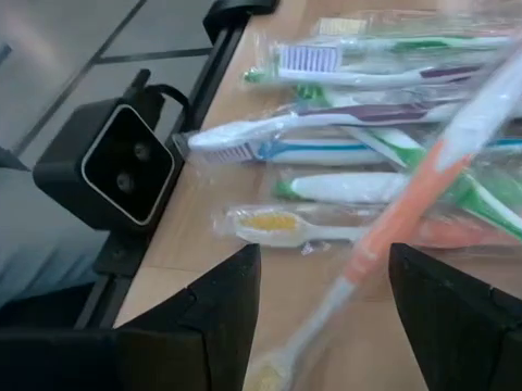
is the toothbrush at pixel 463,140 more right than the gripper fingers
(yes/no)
yes
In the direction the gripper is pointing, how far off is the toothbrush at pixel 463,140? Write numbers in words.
twenty-five millimetres
